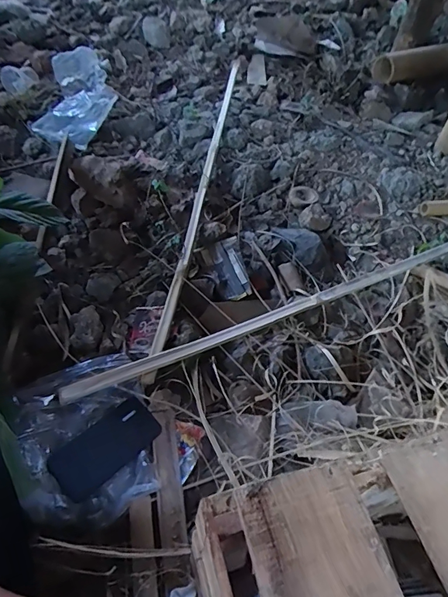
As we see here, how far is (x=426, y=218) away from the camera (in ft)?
3.254

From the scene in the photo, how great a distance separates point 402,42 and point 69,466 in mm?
1565

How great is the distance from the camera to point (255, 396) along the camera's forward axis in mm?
708

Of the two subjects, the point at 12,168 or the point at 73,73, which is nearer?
the point at 12,168

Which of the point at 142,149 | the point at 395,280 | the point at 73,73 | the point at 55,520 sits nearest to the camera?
the point at 55,520

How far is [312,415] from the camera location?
0.699 m

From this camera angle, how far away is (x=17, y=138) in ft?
3.301

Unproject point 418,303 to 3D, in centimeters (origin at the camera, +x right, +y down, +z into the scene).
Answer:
(40.8, 1.0, 87.6)

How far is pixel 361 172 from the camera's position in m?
1.069

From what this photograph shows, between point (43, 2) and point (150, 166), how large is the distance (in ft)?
3.532

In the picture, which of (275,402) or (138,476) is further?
(275,402)

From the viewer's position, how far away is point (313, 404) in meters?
0.707

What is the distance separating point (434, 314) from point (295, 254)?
1.028ft

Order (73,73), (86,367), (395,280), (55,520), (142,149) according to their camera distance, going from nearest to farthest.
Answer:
(55,520)
(86,367)
(395,280)
(142,149)
(73,73)

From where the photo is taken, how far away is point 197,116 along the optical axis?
1.121 meters

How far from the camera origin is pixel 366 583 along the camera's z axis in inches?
10.78

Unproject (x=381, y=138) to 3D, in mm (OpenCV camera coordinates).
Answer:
(434, -444, 1155)

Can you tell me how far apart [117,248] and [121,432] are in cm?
39.1

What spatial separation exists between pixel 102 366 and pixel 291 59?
1.164m

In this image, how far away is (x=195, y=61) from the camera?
1304mm

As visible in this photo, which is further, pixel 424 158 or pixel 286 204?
pixel 424 158

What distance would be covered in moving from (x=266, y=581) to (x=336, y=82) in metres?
1.293

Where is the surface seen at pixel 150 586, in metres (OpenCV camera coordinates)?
(-0.094, 0.367, 0.532)
